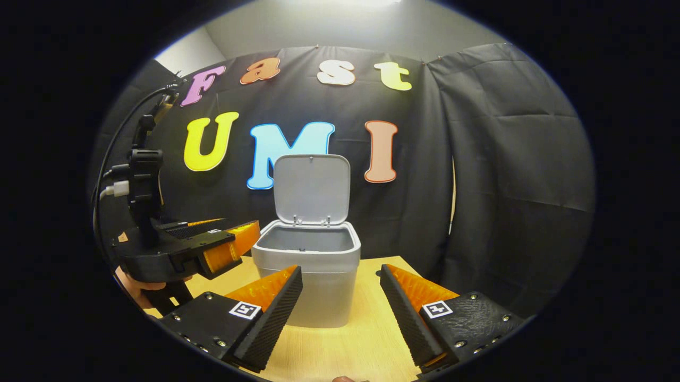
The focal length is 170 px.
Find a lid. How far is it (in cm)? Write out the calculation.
Position in the image: (310, 174)
Edge pixels: (273, 189), (349, 189)
Apparent size = 349 − 273 = 76 px
Physical size ≈ 18.7 cm
Distance from the camera = focal length × physical size ÷ apparent size = 170 × 18.7 ÷ 76 = 41.8 cm
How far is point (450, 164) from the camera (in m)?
0.627
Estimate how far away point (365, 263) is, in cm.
68.7
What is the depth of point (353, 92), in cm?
61.4
